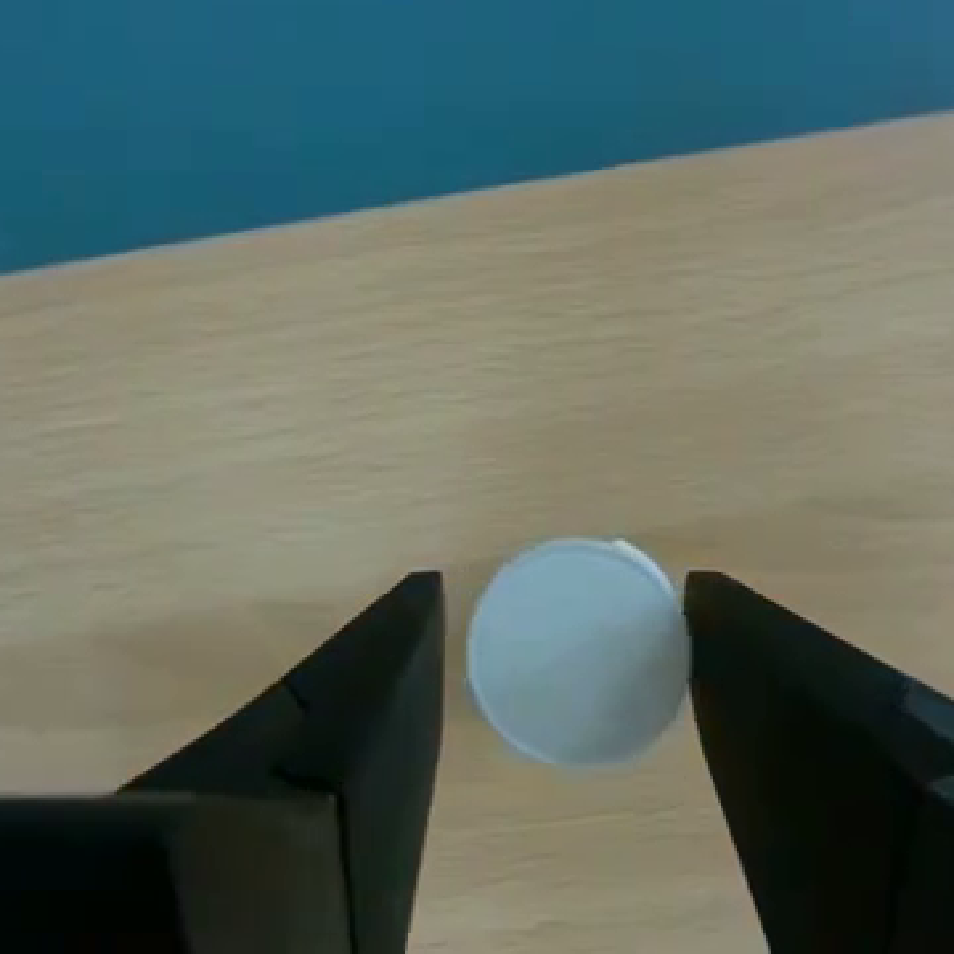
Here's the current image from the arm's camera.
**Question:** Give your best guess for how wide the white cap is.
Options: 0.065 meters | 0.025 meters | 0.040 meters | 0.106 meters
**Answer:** 0.025 meters

